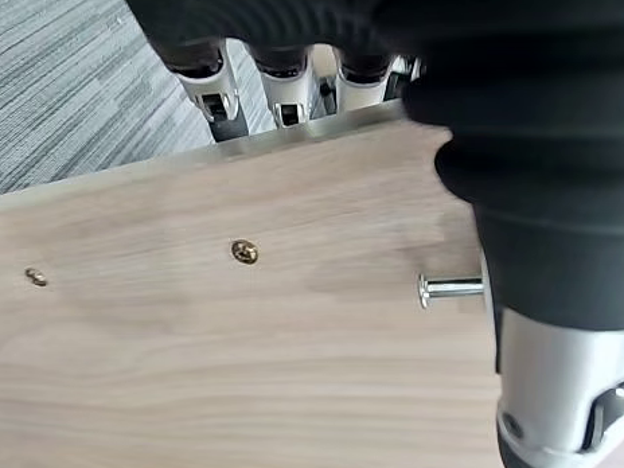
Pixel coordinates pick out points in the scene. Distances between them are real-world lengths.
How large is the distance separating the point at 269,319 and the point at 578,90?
0.450ft

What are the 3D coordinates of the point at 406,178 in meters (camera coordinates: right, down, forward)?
(0.027, -0.015, 0.119)

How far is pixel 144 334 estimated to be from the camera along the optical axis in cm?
20.0

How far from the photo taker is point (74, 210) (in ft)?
0.548

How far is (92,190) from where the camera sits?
160 mm

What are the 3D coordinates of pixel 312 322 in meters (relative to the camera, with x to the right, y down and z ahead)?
(0.000, 0.035, 0.164)

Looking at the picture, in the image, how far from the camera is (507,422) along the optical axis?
8.9 centimetres

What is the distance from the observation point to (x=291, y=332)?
0.562ft

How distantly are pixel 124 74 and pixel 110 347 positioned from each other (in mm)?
1016

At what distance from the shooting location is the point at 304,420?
8.11 inches

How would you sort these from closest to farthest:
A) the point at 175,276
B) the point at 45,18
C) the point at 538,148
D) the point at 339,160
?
the point at 538,148 → the point at 339,160 → the point at 175,276 → the point at 45,18

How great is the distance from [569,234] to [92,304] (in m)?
0.197

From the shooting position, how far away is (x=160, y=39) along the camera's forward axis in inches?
4.18

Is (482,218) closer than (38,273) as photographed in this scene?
Yes

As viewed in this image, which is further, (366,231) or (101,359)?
(101,359)

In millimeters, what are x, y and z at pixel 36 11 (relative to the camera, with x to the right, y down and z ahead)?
(-536, -431, 883)

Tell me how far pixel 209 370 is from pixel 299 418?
0.170 feet

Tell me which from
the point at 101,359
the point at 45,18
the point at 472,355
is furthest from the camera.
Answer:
the point at 45,18

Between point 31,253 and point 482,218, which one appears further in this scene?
point 31,253

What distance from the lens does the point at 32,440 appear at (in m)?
0.312

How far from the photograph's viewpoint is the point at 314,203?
13.4 centimetres

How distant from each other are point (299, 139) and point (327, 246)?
0.120 ft

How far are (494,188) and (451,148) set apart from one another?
0.040 feet
